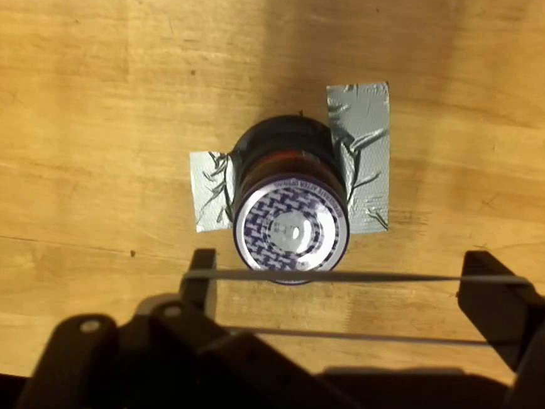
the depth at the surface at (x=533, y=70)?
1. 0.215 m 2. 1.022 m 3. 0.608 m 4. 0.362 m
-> 4
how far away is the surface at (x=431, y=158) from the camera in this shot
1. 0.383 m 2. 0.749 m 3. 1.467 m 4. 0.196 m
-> 1
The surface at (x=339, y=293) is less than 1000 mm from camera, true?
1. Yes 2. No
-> 1
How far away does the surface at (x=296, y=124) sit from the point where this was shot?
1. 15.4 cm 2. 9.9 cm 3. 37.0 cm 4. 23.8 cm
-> 3
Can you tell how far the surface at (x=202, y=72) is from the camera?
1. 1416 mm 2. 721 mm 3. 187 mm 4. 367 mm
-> 4
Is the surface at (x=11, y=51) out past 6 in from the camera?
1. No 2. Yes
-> 2
